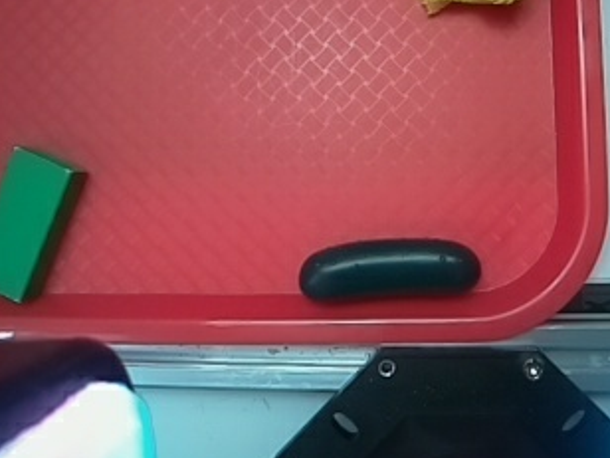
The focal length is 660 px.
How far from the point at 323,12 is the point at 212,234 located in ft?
0.39

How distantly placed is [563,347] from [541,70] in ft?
0.43

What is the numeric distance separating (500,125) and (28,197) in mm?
226

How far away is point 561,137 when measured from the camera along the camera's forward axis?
29.4 cm

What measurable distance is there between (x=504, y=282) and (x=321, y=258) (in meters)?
0.09

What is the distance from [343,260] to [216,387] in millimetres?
93

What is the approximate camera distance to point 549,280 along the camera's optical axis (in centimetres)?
28.7

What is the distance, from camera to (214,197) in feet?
1.04

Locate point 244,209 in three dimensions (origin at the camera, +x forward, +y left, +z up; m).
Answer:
(0.317, 0.029, 0.009)

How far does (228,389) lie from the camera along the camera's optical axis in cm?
32.8

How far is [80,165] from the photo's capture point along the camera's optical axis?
0.33m

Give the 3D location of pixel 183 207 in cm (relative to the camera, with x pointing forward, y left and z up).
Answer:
(32.1, 5.9, 1.0)

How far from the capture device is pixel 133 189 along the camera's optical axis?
0.32 meters

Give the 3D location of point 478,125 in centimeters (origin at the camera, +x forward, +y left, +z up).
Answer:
(30.2, -8.2, 4.8)

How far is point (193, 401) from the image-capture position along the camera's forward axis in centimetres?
33.0

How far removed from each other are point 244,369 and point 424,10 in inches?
7.59

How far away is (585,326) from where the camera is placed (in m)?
0.30

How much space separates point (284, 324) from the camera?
301 mm
